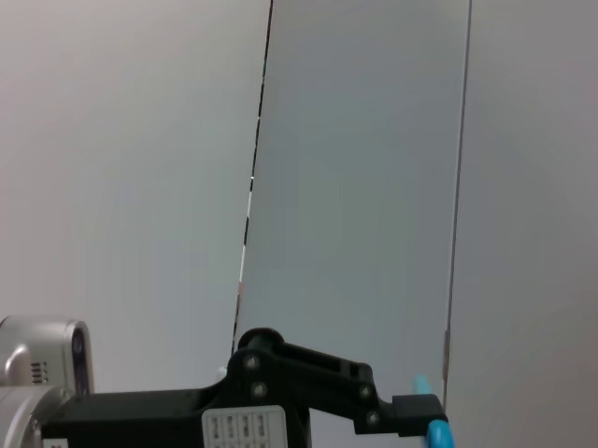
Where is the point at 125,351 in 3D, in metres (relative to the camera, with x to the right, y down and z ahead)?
(-0.244, 0.172, 0.775)

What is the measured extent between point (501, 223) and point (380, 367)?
20.9 cm

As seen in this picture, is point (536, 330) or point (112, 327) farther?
point (112, 327)

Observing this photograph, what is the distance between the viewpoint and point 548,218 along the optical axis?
1.621 ft

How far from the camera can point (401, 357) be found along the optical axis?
1.976 ft

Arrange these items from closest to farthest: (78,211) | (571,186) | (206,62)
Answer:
(571,186)
(78,211)
(206,62)

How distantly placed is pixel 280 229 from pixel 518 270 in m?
0.385

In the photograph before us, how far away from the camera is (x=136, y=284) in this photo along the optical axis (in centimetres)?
78.6

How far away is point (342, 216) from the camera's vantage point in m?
0.716

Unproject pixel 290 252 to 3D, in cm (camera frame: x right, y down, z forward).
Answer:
(-2.1, 3.8, 79.4)

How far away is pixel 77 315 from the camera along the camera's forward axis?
73.7 centimetres

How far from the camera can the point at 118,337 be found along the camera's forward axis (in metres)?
0.769

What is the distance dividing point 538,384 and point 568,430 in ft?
0.137

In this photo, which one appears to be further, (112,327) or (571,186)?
(112,327)

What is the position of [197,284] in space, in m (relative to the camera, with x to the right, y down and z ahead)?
(-0.160, 0.088, 0.841)

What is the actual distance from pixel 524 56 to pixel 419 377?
0.328 m

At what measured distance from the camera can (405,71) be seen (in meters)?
0.666

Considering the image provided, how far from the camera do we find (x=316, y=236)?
75.1 centimetres

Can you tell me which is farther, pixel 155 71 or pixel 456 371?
pixel 155 71

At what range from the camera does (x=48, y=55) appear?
72.4 cm

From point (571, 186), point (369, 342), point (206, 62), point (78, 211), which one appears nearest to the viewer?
point (571, 186)

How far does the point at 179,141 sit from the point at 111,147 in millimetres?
100

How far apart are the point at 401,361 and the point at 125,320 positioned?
1.274 feet
